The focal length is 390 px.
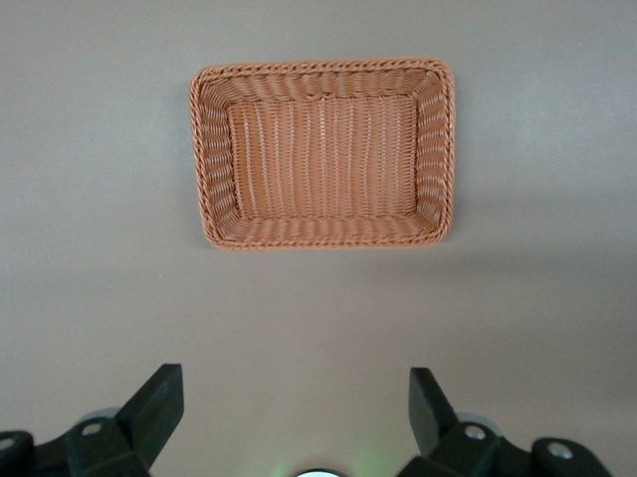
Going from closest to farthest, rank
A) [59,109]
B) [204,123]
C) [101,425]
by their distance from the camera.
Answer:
[101,425]
[204,123]
[59,109]

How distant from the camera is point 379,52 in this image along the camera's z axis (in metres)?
0.54

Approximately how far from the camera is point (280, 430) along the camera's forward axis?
26.58 inches

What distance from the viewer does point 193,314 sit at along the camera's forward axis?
0.64 metres

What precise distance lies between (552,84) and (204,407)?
75.2 cm

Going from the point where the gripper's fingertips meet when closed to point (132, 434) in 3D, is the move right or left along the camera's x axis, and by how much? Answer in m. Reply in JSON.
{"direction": "left", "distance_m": 0.046}

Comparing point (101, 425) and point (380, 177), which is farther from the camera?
point (380, 177)

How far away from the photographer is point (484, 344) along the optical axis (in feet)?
2.07

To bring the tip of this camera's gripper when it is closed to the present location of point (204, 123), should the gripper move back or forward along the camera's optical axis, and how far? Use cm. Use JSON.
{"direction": "forward", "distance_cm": 35.5}

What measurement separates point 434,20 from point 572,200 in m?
0.34

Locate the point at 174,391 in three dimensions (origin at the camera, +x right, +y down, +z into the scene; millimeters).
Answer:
(-55, 56, 143)

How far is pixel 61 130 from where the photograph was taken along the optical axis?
0.58 meters

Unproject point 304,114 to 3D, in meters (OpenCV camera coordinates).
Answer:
(-0.025, -0.186, 0.557)

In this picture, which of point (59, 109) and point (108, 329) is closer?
point (59, 109)

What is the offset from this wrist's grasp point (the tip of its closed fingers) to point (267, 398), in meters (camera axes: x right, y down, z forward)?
(-0.083, 0.207, 0.499)

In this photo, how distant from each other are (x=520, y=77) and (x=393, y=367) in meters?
0.48

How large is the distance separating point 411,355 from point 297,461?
11.29 inches

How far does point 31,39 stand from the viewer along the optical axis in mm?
553

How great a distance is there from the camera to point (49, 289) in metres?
0.63

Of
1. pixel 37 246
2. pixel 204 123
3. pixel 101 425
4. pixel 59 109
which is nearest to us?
pixel 101 425

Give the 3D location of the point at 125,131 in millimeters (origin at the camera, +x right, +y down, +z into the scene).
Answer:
(-294, -168, 576)

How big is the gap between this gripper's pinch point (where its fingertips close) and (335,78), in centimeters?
44.6

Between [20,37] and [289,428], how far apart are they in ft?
2.42

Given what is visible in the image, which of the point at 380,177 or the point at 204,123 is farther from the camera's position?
the point at 380,177

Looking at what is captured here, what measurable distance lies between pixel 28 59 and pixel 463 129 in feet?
2.11

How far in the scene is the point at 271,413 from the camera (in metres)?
0.67

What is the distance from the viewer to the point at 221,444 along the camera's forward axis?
0.68m
